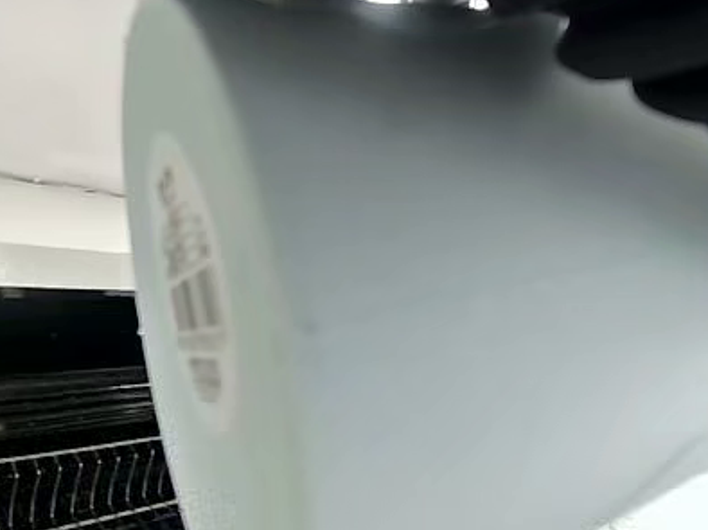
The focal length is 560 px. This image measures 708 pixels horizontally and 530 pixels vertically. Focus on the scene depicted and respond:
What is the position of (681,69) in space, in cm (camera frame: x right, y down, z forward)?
(3.7, -2.2, 5.9)

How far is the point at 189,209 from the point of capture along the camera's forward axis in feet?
0.283

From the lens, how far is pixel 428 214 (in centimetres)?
6.9

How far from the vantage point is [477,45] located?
7.7cm

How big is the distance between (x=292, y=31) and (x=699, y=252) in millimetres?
66

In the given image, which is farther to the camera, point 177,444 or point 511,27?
point 177,444

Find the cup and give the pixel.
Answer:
(462, 340)

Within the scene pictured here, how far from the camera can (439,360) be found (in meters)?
0.068

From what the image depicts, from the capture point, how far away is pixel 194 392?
9.9 cm

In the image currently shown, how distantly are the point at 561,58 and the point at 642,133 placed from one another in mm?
20

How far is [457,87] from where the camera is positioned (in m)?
0.074

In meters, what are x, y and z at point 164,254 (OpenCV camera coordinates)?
(-0.033, -0.002, 0.101)

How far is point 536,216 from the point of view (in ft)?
0.237

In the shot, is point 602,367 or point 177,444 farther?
point 177,444

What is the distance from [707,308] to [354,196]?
5.6cm

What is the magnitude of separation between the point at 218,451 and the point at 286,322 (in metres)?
0.037

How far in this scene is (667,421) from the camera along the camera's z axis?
0.264 feet

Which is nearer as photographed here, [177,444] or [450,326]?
[450,326]
